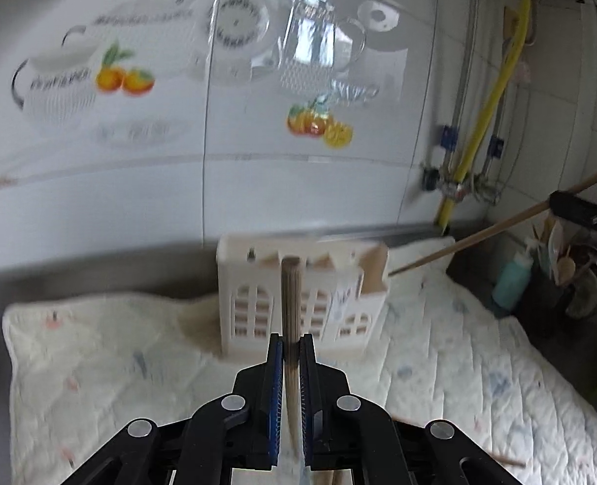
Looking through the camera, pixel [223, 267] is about 0.285 m away.
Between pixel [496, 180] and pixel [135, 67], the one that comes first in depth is pixel [135, 67].
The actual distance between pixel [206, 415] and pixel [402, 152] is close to 0.474 m.
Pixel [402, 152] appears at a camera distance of 0.454 m.
